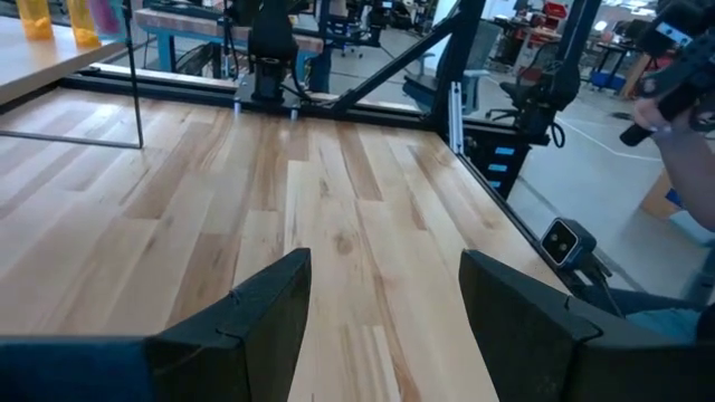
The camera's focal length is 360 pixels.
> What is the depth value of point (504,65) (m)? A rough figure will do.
4.27 meters
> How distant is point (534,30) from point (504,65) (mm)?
584 millimeters
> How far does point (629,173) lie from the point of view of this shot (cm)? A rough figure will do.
308 centimeters
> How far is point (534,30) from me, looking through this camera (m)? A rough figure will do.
4.31 meters
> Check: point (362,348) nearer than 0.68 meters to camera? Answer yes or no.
yes
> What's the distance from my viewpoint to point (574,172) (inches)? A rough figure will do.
113 inches
